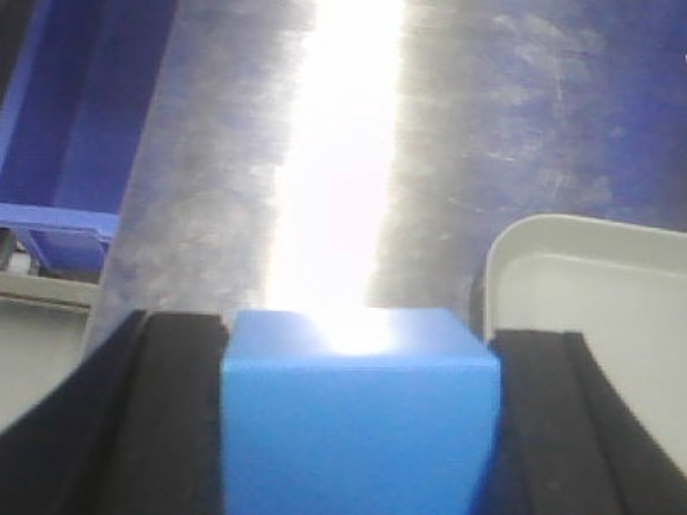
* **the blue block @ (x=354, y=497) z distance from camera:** 11 cm
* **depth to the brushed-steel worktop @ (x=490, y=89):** 38 cm
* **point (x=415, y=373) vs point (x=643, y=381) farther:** Point (x=643, y=381)
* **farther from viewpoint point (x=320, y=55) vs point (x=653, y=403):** Point (x=320, y=55)
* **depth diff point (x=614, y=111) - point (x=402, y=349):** 28 cm
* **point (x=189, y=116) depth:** 34 cm
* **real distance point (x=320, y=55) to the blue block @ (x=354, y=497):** 29 cm
